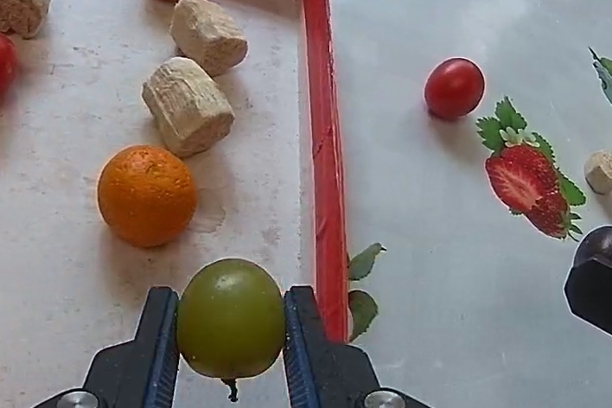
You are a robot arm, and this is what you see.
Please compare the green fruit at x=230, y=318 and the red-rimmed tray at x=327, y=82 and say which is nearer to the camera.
green fruit

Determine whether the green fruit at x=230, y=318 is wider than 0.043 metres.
No.

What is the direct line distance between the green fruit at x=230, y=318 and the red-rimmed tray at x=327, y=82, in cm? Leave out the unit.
14.6

